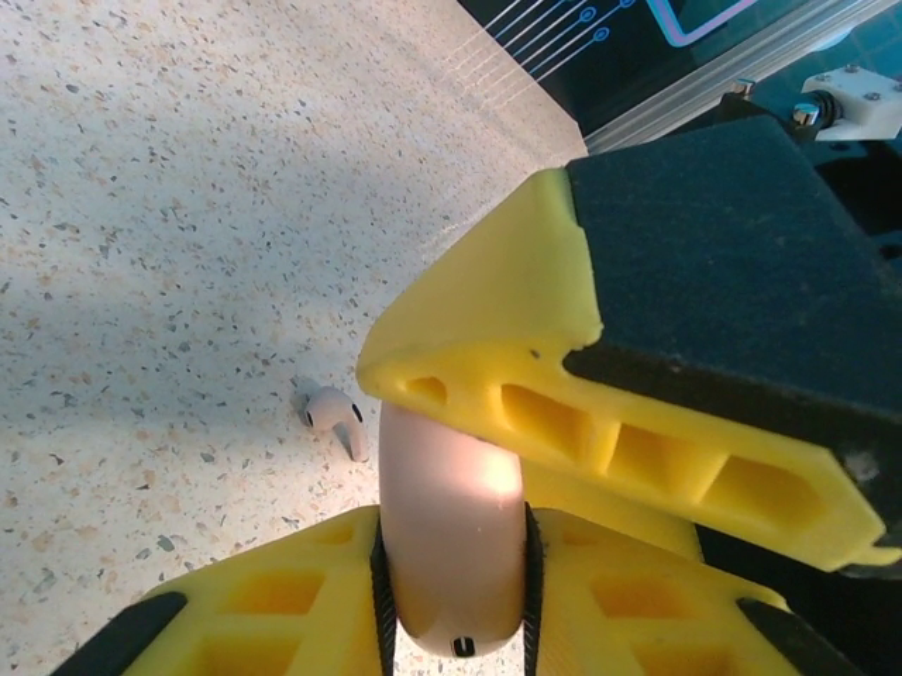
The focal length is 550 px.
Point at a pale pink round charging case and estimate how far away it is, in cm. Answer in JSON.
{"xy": [451, 479], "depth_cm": 7.2}
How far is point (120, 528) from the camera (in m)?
0.14
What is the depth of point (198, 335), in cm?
17.5
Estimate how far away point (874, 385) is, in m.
0.04
